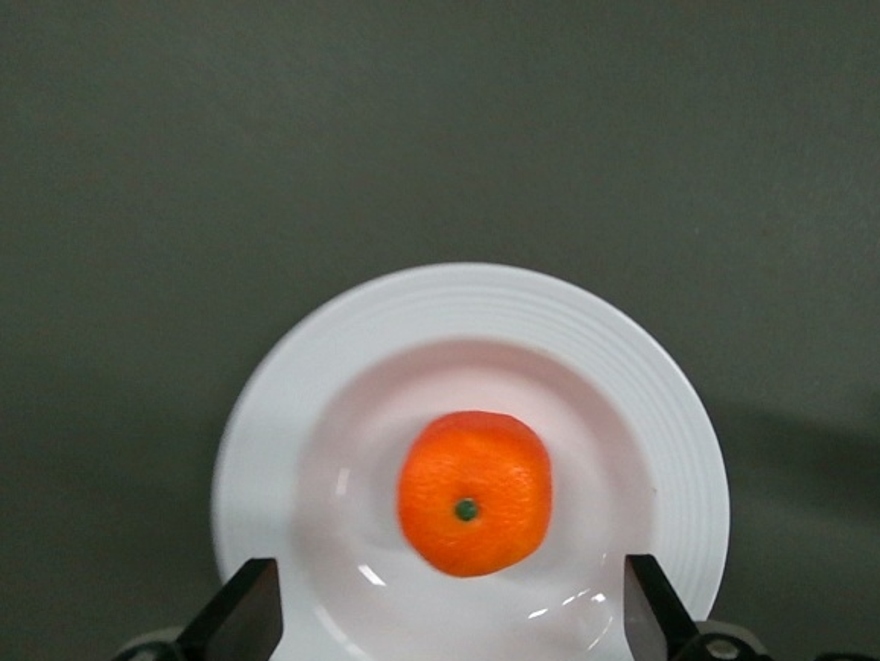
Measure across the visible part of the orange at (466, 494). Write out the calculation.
True size ≈ 5.9 cm
Edges: (398, 494), (551, 494)
Size in the image = 551 - 398 = 153 px
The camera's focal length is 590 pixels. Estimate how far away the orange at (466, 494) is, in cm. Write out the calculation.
Distance from the camera = focal length * true size / size in the image = 590 * 5.9 / 153 = 22.8 cm
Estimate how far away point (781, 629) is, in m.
0.28
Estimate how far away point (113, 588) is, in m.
0.29
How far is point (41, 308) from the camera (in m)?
0.28
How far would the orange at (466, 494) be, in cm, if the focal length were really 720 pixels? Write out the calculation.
Distance from the camera = focal length * true size / size in the image = 720 * 5.9 / 153 = 27.8 cm
